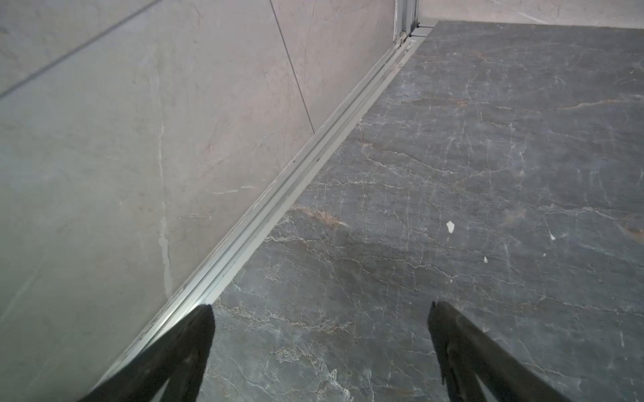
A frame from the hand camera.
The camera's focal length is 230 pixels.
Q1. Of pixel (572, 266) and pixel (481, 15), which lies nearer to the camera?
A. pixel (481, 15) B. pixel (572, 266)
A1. B

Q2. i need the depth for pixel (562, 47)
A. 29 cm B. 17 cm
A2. A

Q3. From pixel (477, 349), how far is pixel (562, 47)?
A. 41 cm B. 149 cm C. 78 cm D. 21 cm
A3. A

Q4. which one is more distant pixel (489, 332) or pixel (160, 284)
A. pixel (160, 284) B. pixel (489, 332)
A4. A

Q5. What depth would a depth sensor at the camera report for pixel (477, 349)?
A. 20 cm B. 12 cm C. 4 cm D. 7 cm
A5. D

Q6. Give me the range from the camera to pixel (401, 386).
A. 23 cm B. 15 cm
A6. B

